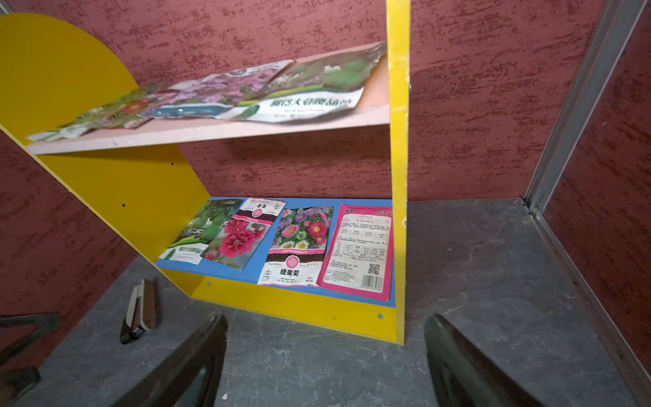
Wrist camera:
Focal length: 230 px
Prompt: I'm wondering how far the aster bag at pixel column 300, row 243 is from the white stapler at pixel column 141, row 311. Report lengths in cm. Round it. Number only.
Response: 43

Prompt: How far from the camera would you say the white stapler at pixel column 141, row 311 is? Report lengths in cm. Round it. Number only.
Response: 54

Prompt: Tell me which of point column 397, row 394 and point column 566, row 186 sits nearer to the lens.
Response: point column 397, row 394

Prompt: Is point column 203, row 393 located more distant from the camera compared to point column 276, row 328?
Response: no

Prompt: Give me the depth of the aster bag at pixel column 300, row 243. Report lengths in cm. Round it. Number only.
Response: 43

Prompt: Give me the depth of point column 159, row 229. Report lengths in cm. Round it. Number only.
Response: 49

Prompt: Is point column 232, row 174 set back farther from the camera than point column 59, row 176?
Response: yes

